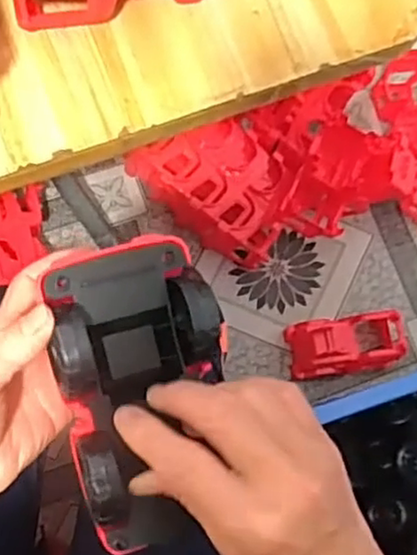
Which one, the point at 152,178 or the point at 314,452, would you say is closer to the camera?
the point at 314,452

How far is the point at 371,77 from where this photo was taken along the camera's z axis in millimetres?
1101

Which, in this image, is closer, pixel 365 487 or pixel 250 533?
pixel 250 533

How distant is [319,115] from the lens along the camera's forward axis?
1.014 meters

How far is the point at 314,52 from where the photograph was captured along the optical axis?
0.480 meters

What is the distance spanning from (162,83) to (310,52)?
4.03 inches

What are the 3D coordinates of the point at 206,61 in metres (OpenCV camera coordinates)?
(-0.005, -0.136, 0.459)

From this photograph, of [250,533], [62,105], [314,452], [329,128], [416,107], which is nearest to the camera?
[250,533]

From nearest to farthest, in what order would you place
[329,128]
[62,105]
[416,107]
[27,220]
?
[62,105] → [27,220] → [329,128] → [416,107]

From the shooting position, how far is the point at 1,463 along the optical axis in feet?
1.140

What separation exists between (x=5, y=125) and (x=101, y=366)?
0.178 metres

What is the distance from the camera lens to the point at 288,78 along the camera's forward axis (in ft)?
1.548

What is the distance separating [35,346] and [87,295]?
0.039 m

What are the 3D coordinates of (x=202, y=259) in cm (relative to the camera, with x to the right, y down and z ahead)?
(-1.2, -2.3, 100.6)

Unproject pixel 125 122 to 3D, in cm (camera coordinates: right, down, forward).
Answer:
(-5.4, -9.5, 43.4)

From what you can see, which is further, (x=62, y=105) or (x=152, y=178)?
(x=152, y=178)

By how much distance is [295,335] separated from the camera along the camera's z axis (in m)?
0.983

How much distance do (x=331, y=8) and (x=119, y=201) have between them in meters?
0.551

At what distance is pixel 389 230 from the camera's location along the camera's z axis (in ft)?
3.572

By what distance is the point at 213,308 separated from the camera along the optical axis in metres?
0.330

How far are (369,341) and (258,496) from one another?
0.803 metres

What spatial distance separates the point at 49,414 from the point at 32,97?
0.198 metres

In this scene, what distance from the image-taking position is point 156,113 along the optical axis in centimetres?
44.0
